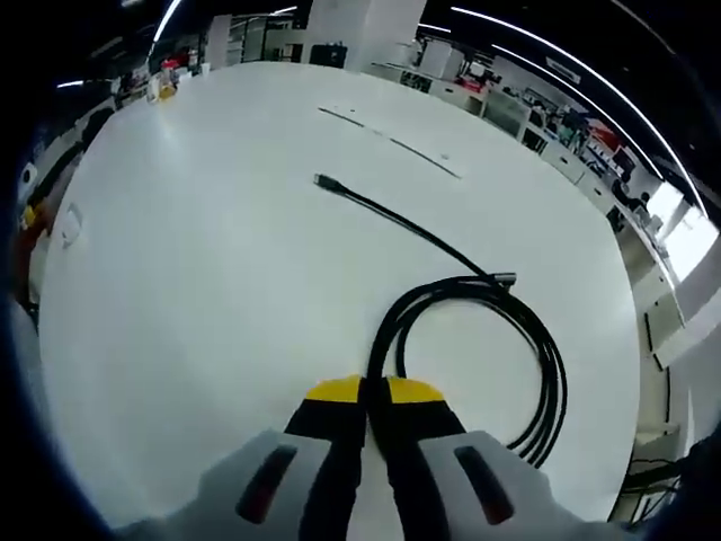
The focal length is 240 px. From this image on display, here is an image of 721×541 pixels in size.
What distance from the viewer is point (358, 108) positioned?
0.41 m

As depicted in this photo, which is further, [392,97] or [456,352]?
[392,97]

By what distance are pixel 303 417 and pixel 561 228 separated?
17.48 inches

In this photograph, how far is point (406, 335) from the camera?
145 mm

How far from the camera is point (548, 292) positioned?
20.6 centimetres

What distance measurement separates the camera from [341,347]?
0.14 meters

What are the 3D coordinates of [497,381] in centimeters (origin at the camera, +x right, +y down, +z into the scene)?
(8.8, 7.6, 14.1)

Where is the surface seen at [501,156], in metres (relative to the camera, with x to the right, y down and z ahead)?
(0.295, -0.273, 0.442)

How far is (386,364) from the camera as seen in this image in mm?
135

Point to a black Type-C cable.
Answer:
[469,289]

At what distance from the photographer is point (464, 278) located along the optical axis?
180 millimetres

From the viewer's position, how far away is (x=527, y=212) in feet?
0.98

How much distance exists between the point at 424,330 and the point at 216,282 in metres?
0.15

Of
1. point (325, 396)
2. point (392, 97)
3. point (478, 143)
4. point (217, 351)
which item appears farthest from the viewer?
point (392, 97)

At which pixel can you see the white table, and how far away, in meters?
[225,260], 0.151 meters

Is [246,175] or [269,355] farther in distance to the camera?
[246,175]

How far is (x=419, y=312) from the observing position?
0.16 m

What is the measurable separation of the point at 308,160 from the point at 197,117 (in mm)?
357

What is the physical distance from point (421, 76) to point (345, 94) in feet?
6.67
